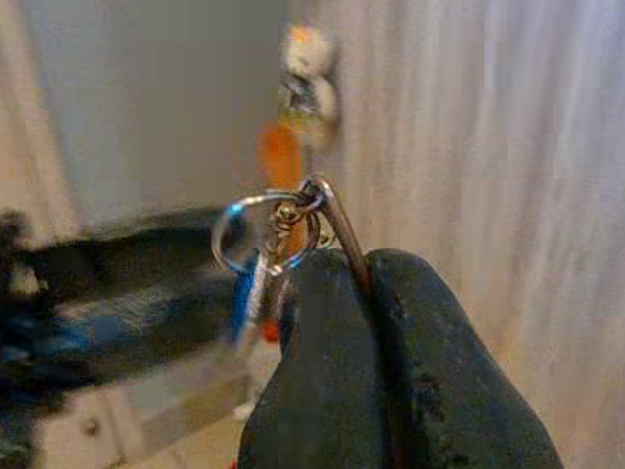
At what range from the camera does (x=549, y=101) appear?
29.8 cm

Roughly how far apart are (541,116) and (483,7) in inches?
2.68

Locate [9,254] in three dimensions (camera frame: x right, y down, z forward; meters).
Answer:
(-0.091, 0.006, 0.174)

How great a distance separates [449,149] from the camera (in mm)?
374

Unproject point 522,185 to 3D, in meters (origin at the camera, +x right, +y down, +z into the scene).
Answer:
(0.122, -0.028, 0.332)

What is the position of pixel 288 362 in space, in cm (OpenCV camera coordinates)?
(-0.3, 1.6, 7.0)

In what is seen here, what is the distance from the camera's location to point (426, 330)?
71 millimetres

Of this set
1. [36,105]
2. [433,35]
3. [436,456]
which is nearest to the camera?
[436,456]

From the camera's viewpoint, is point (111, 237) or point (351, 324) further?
point (111, 237)

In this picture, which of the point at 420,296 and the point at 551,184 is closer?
the point at 420,296

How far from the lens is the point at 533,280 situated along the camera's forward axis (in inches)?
13.74

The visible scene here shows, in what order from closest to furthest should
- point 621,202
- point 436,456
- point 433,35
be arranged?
point 436,456, point 621,202, point 433,35

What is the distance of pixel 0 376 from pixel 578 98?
27.3 centimetres

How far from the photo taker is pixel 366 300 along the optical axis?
84mm

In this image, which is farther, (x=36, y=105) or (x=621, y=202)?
(x=36, y=105)

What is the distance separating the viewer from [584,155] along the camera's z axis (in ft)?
0.957

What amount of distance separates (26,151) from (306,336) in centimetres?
77.9

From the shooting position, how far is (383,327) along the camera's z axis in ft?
0.252

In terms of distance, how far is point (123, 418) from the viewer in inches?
38.39

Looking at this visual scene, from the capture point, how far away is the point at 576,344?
33.7 centimetres

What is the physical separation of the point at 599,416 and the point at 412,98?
9.19 inches

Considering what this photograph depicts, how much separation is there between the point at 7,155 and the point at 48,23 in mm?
172
